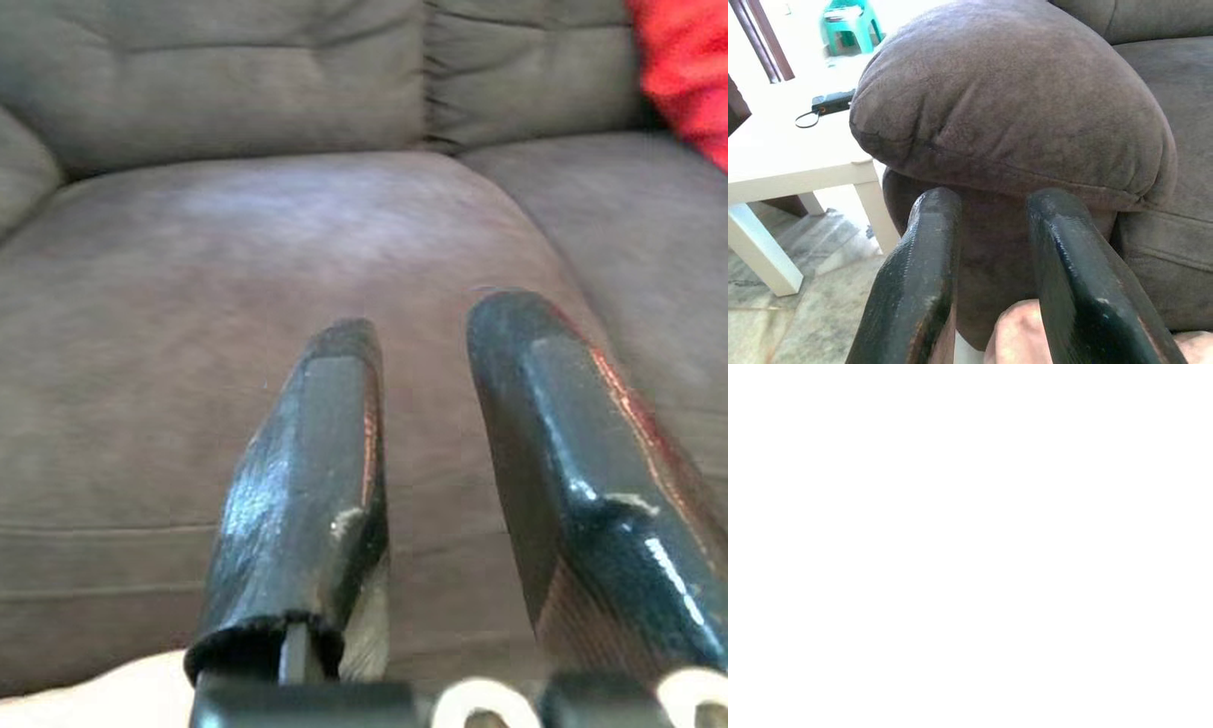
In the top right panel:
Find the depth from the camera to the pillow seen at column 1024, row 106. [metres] 0.190 metres
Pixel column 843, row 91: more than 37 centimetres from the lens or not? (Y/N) Y
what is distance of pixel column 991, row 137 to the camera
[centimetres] 19.4 centimetres
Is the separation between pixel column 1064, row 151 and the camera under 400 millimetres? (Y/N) Y
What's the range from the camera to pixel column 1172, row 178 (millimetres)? 229 millimetres
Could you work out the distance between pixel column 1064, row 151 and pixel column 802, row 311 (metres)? 0.775 metres
